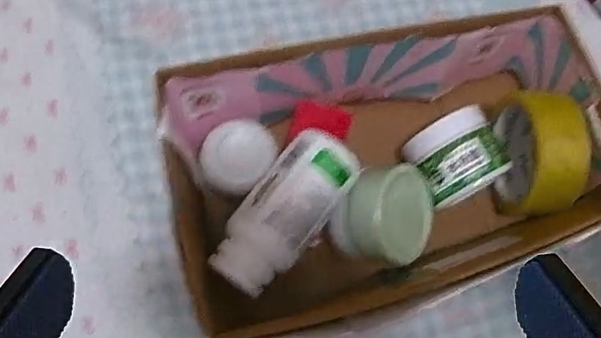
Prompt: Would shifting the white bottle at <289, 205> to the right, in the camera's view, reduce its clearance from the yellow tape roll? Return JSON.
Response: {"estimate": "yes"}

Prompt: Viewed from the camera, which direction does the yellow tape roll move if it trades places with the white bottle at <289, 205>: left or right? Return JSON.
Response: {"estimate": "left"}

Prompt: Using screen coordinates where y increases downward, is the dy needed to move a cursor from the white bottle at <289, 205> to the yellow tape roll positive or negative? Return JSON.
Response: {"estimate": "negative"}

